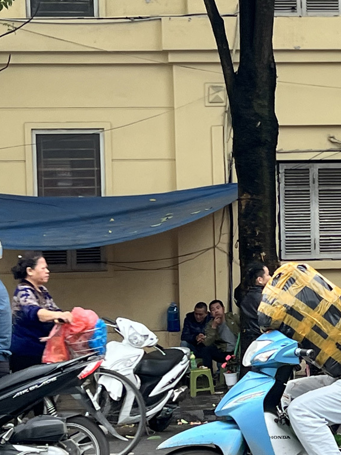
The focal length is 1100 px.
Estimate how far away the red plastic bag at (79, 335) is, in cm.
856.2
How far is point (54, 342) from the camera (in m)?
8.625
